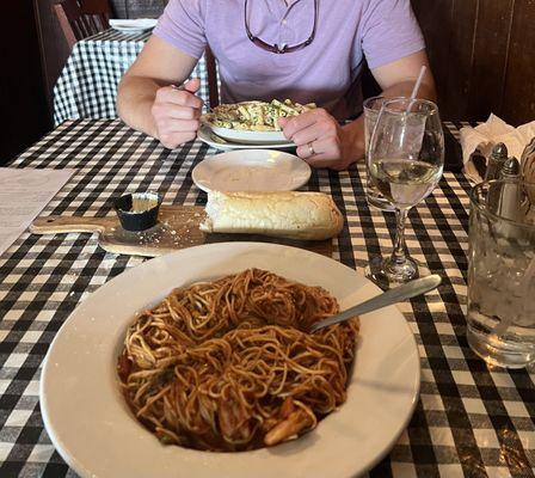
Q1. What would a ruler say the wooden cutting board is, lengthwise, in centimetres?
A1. 37.3 centimeters.

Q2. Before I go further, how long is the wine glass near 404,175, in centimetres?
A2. 21.1 centimeters.

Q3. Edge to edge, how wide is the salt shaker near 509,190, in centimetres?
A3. 3.2 centimeters.

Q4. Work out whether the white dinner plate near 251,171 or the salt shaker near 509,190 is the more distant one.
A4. The white dinner plate.

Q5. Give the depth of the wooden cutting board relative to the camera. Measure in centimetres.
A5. 108.9 centimeters.

